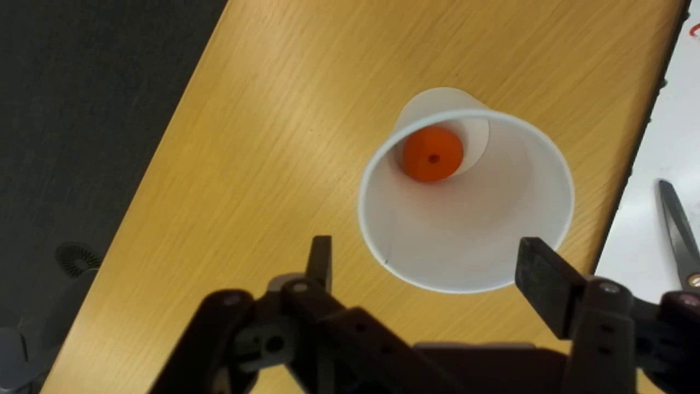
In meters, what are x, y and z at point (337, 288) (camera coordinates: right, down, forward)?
(-0.012, 0.075, 0.338)

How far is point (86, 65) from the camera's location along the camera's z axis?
1350 mm

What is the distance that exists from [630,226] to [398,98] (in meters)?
0.182

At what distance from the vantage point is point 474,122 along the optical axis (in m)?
0.255

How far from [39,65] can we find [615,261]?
172.3cm

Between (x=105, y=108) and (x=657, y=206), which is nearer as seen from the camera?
(x=657, y=206)

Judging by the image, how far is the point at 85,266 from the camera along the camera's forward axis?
68.99 inches

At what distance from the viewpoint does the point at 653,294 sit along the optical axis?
0.300 metres

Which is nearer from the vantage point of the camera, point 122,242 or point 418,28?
point 418,28

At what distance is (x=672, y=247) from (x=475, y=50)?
0.633ft

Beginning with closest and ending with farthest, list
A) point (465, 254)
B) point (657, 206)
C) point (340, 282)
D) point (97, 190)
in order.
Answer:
point (465, 254) < point (657, 206) < point (340, 282) < point (97, 190)

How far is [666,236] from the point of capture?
275 mm

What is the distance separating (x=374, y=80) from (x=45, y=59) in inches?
61.68

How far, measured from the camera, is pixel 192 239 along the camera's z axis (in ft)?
1.089

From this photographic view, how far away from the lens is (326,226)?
1.021 ft

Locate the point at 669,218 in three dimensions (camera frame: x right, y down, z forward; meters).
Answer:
(0.210, 0.013, 0.265)

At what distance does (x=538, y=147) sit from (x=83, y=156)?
1.732m

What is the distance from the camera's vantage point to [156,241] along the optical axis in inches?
13.27

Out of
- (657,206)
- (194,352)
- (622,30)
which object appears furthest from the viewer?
(657,206)

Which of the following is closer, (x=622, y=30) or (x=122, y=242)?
(x=622, y=30)

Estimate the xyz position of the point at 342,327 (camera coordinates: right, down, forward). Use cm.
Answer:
(-0.2, 3.0, 9.2)

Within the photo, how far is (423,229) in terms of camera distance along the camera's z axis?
216 mm

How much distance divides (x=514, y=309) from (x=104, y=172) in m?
1.624
